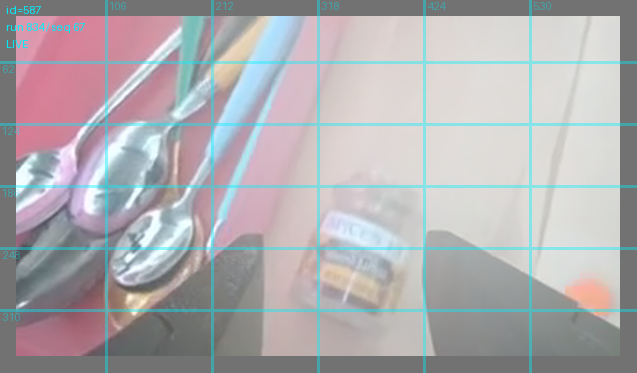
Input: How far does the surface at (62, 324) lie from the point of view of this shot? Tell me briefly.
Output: That's 26.8cm.
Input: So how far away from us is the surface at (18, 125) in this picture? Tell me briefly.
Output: 31.1cm or so.
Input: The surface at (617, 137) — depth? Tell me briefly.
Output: Its depth is about 26.1cm.
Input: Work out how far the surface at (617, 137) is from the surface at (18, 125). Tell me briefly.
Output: I'd say 29.5cm.
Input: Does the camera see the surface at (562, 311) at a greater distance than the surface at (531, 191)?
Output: No.
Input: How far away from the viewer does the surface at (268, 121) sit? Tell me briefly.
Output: Estimated at 23.1cm.
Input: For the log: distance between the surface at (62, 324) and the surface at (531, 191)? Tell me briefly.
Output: About 21.6cm apart.
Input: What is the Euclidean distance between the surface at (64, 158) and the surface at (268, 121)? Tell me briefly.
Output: Approximately 11.8cm.
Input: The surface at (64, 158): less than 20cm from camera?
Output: No.
